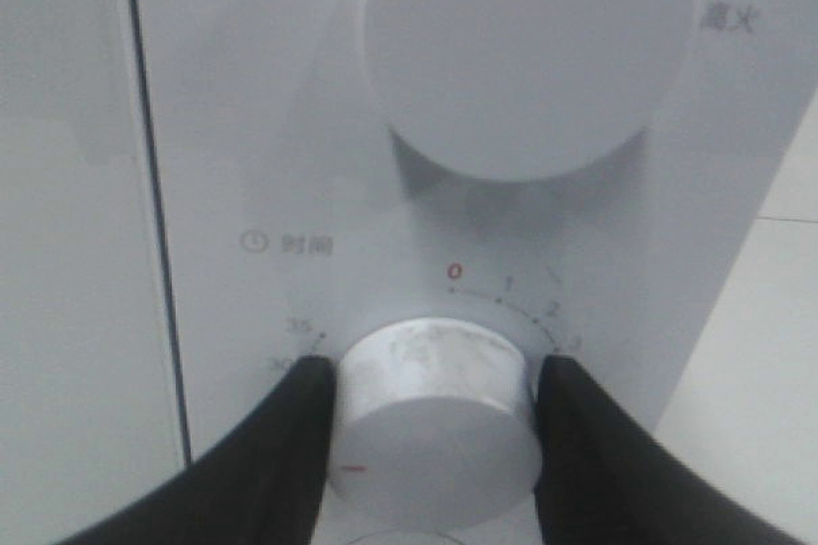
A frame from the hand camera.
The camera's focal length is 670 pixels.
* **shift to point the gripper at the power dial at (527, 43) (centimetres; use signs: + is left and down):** -0.9, -6.5
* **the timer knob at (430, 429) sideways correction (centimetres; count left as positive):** +0.1
